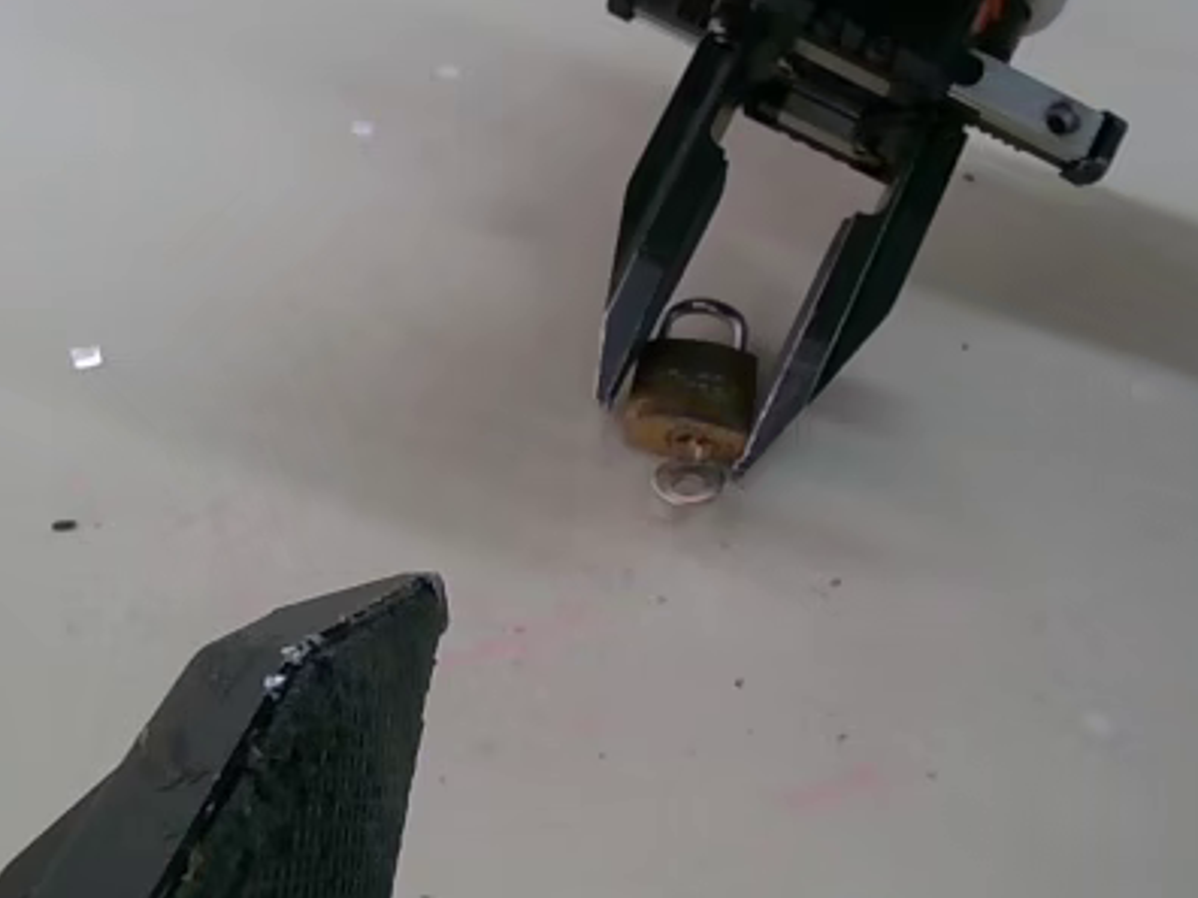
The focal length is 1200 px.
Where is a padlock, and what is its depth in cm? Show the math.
Pixel: (694, 385)
Edges: (636, 361), (754, 400)
Span in the image = √((754 − 636)² + (400 − 361)²) = 124 px
True span ≈ 2.3 cm
Distance from the camera = focal length × true span ÷ span in the image = 1200 × 2.3 ÷ 124 = 22.3 cm
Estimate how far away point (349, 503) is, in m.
0.193
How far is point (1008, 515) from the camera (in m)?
0.220
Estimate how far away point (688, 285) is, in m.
0.250
